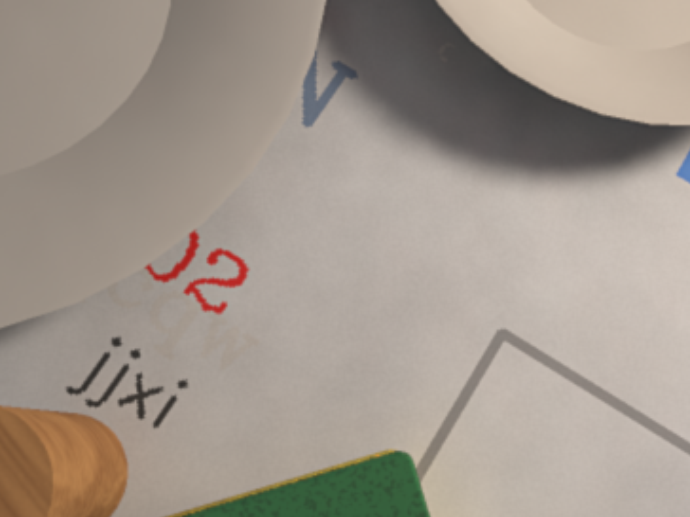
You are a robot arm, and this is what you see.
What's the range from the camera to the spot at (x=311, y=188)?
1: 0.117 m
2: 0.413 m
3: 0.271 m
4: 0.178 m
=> 4
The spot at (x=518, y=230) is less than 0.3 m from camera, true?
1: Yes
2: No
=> 1
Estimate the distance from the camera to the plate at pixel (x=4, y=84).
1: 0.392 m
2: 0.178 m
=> 2
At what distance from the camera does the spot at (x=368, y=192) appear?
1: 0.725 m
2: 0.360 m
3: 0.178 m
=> 3
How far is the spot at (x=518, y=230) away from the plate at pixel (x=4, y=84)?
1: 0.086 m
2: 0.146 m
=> 2
